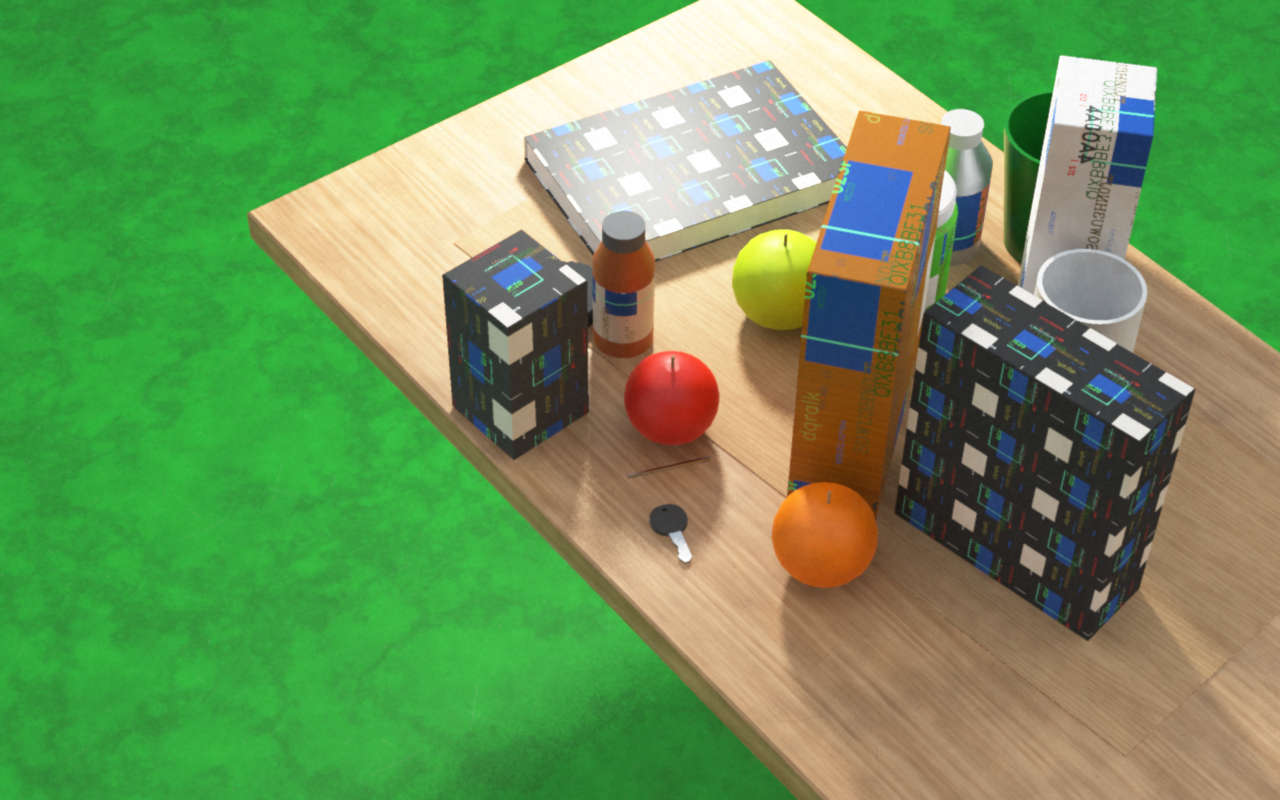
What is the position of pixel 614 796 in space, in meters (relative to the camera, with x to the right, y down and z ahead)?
(-0.024, 0.375, 2.044)

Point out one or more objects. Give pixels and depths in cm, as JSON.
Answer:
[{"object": "bottle", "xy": [623, 287], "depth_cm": 149.6}]

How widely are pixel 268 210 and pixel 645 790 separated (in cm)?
71.0

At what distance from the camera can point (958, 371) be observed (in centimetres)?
131.9

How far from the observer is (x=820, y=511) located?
4.487ft

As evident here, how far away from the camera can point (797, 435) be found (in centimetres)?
140.0

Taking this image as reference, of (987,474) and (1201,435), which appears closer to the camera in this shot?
(987,474)

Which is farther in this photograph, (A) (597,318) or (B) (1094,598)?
(A) (597,318)

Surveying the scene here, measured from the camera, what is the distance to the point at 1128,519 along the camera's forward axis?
4.275ft

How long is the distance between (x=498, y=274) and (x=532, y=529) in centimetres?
87.6

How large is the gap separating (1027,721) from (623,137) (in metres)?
0.585

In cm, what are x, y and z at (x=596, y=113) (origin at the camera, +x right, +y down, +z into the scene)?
(-3.5, -23.0, 173.8)

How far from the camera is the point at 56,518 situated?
2.274m

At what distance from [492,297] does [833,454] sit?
0.800ft

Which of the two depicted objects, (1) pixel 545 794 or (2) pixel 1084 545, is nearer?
(2) pixel 1084 545

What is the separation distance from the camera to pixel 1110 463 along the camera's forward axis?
126.7 centimetres

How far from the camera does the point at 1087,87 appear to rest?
4.700 ft

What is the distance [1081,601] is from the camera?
135.7cm
